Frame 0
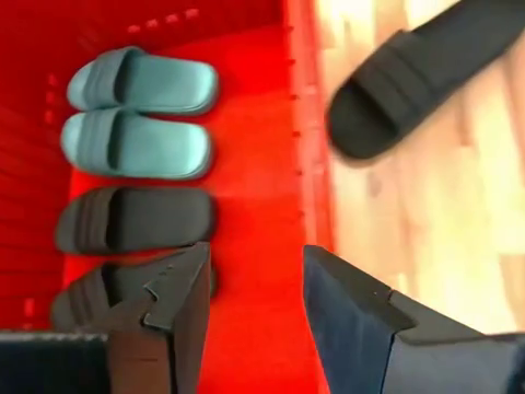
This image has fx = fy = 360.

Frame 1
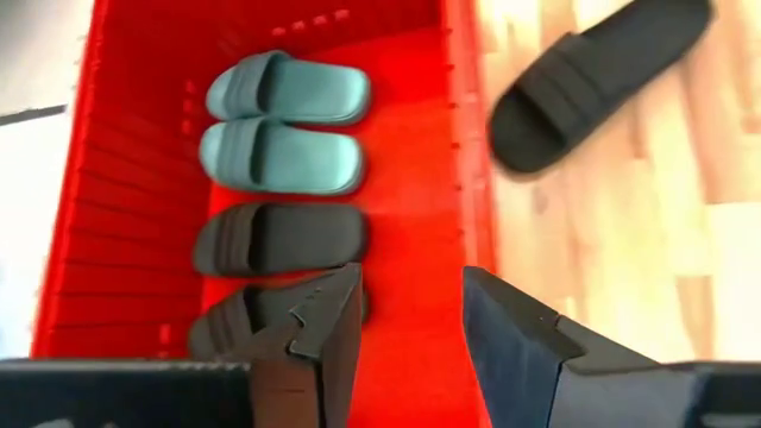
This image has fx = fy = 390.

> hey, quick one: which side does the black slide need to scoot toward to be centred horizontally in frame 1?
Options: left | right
left
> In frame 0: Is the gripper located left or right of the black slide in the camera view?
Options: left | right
left
